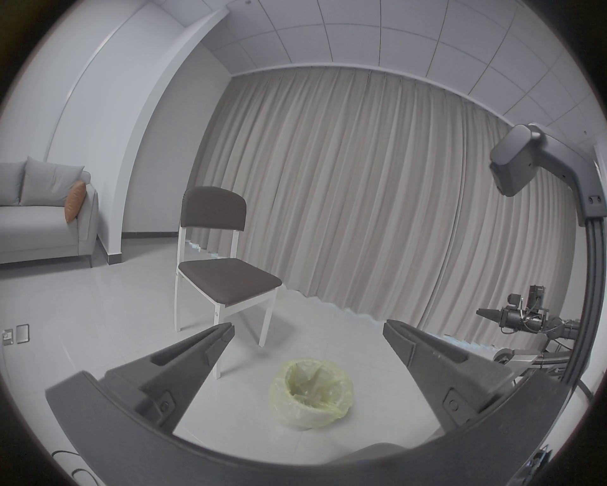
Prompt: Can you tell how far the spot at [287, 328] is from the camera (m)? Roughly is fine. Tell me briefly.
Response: Roughly 1.1 meters.

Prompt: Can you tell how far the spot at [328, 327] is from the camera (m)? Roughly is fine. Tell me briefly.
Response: Roughly 1.2 meters.

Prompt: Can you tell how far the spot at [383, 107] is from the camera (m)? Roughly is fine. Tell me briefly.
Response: Roughly 1.4 meters.

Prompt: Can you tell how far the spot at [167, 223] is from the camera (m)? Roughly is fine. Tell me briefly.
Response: Roughly 2.0 meters.

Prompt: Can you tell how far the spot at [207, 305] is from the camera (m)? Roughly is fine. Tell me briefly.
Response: Roughly 1.1 meters.

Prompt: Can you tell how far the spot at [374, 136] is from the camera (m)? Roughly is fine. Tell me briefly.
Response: Roughly 1.5 meters.

